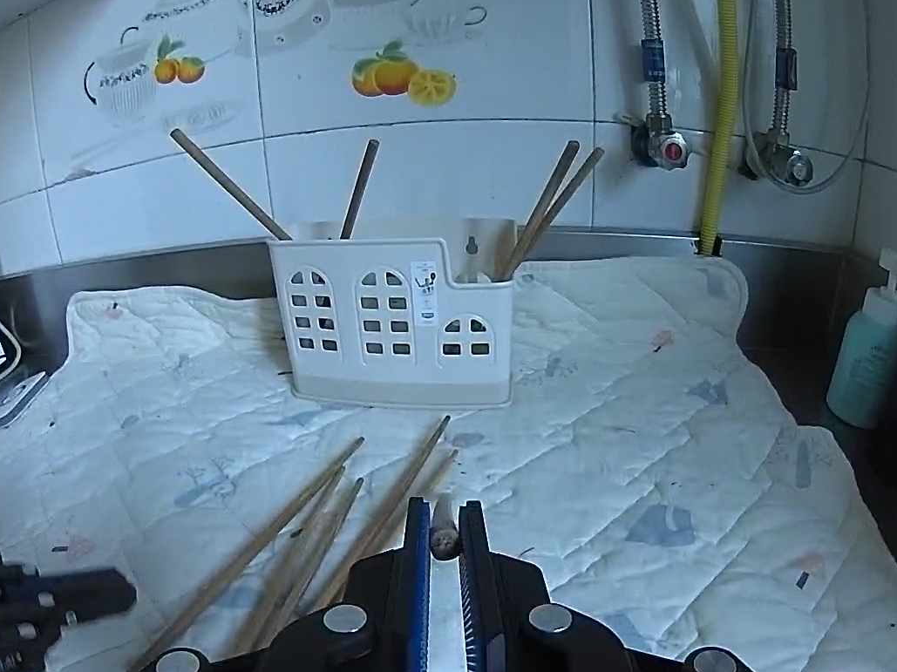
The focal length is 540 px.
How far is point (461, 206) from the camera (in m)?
0.52
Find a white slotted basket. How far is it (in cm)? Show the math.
Position in the image: (397, 313)
Edge pixels: (281, 313), (511, 313)
Size in the image = 511 - 281 = 230 px
Real size ≈ 18.9 cm
Depth = focal length · real size / size in the image = 540 · 18.9 / 230 = 44.4 cm
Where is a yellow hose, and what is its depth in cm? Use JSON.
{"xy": [731, 10], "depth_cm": 34.0}
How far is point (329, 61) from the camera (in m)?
0.45
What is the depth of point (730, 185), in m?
0.47
